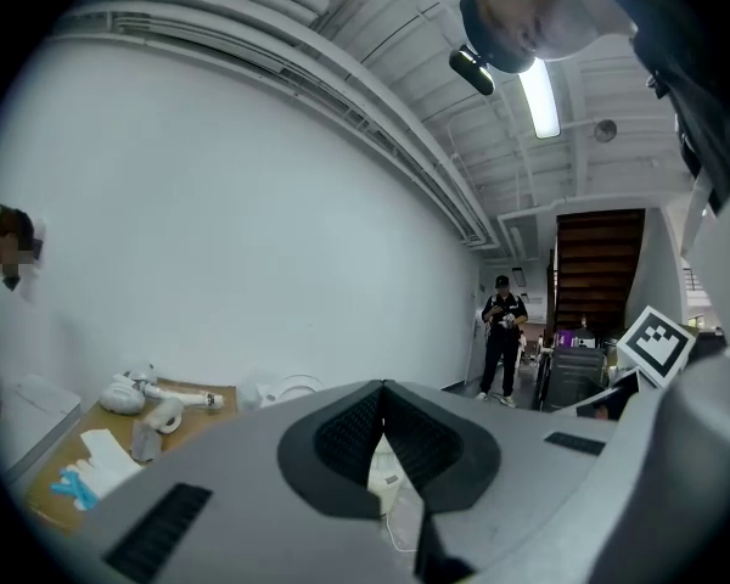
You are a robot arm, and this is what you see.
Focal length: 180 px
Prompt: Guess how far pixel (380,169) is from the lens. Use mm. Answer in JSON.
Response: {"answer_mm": 1522}

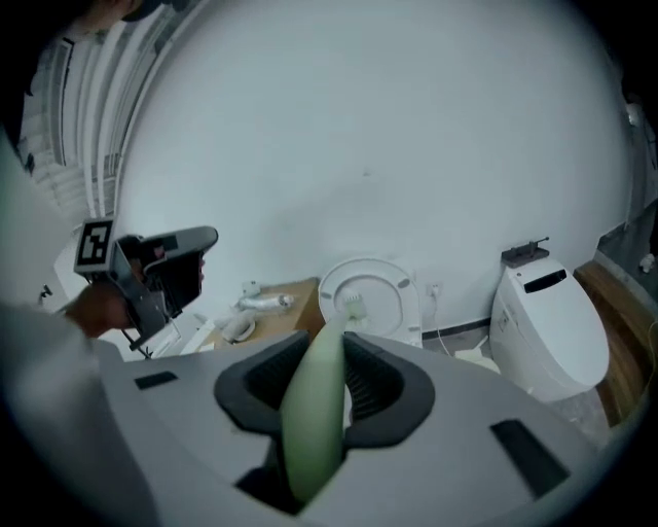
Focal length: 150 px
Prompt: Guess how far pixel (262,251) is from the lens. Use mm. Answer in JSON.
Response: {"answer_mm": 830}

